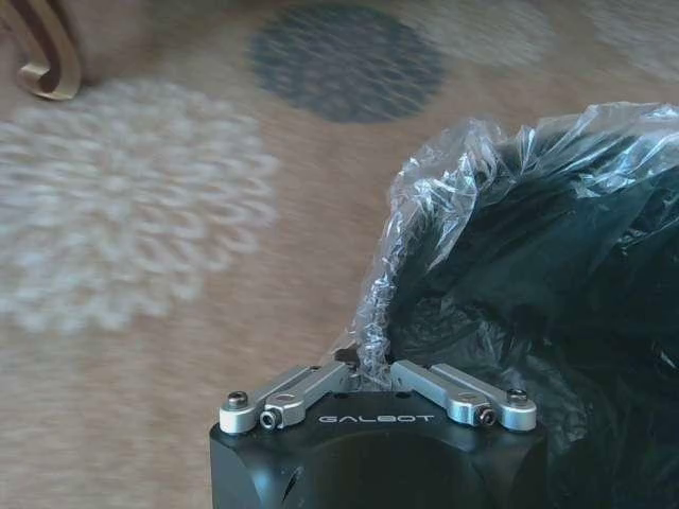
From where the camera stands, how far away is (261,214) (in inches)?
22.91

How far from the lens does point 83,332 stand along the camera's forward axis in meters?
0.472

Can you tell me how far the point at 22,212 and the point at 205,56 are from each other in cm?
40.4

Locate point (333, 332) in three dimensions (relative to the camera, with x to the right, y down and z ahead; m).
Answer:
(-0.010, 0.086, 0.504)

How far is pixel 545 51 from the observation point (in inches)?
34.17

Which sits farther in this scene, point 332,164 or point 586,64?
point 586,64

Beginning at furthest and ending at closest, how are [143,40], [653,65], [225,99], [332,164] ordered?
1. [653,65]
2. [143,40]
3. [225,99]
4. [332,164]

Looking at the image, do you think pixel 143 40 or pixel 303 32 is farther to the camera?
pixel 303 32

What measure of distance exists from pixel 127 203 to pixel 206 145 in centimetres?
14.6

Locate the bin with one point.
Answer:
(552, 308)

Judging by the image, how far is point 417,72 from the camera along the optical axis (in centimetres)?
78.5

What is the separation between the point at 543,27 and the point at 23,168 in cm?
102.8

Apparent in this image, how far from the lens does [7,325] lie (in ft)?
1.532

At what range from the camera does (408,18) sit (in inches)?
34.64

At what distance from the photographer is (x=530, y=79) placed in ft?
2.663

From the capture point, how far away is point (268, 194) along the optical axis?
1.971 ft

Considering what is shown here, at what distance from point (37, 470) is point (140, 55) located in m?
0.655

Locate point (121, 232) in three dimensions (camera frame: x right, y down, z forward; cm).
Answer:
(-28.8, -3.6, 54.3)
